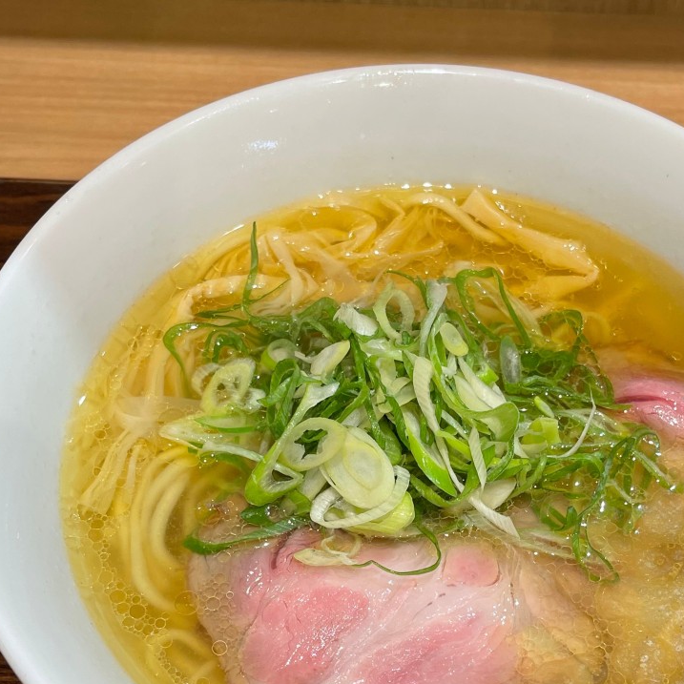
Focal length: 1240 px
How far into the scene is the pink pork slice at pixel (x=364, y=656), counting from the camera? ~0.247 m
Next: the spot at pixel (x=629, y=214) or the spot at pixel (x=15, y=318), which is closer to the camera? the spot at pixel (x=15, y=318)
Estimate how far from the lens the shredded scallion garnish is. ~0.250 m
